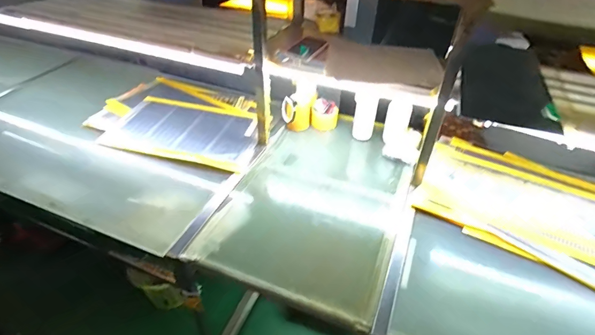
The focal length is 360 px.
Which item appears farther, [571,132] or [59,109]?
[59,109]

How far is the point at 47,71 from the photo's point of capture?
1.38 meters

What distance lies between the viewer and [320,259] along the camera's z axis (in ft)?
3.45

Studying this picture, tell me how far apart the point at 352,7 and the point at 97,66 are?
1.26m

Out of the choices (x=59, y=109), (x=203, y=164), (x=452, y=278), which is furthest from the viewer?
(x=59, y=109)

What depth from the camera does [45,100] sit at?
1.42 metres

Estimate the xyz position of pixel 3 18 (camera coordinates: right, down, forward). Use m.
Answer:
(-0.901, -0.457, 1.110)

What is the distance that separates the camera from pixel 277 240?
1055mm

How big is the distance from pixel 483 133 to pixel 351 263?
3.541 ft

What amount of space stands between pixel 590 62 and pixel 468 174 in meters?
1.53

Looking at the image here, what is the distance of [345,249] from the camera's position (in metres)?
1.04

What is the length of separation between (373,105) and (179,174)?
0.68m

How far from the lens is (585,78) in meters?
0.99

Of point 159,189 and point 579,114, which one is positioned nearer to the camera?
point 579,114

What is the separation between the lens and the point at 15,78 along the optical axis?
1331 mm

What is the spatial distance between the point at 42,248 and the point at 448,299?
1.65m

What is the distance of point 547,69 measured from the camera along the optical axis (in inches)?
40.06

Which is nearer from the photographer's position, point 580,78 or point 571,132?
point 571,132

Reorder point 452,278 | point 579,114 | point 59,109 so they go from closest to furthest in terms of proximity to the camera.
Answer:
point 579,114
point 452,278
point 59,109

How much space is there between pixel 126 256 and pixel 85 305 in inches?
31.79

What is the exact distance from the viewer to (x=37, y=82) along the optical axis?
1371 mm

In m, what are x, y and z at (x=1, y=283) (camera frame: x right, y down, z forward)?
(-1.257, 0.494, 1.537)

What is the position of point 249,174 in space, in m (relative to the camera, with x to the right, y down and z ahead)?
(-0.143, 0.022, 1.080)
